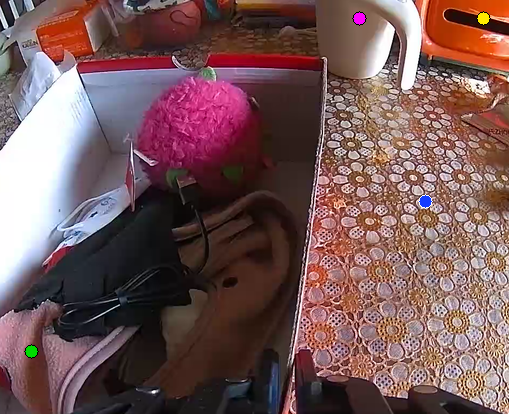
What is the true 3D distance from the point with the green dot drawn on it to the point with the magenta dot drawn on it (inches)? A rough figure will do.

16 in

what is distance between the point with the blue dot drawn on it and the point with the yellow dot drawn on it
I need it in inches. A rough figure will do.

10 in

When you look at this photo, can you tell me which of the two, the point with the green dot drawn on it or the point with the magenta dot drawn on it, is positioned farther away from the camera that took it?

the point with the magenta dot drawn on it

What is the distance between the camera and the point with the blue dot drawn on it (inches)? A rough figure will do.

12 in

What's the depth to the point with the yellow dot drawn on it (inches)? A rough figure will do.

15 in

